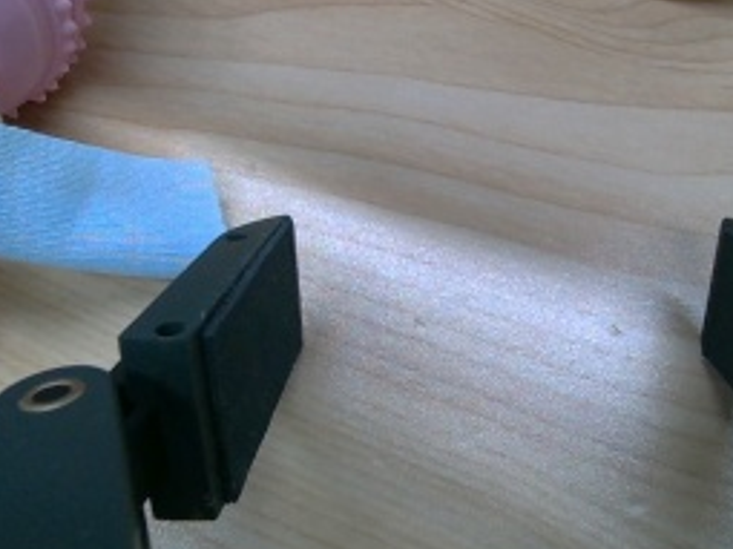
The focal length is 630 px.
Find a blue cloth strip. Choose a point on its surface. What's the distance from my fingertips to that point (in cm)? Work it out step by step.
Where the fingertips would meet: pixel (502, 274), depth: about 11.2 cm
Blue cloth strip: pixel (33, 202), depth: about 9.3 cm
Forward = object depth - fingertip depth = 9.3 - 11.2 = -1.9 cm
Right of the fingertips: about -7.2 cm
Down from the fingertips: about -1.2 cm
Total distance = sqrt(forward^2 + right^2 + down^2) = sqrt((-1.9)^2 + (-7.2)^2 + (-1.2)^2) = 7.5 cm
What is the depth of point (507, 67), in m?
0.132
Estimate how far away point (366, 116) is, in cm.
12.6
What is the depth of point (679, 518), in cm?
9.0
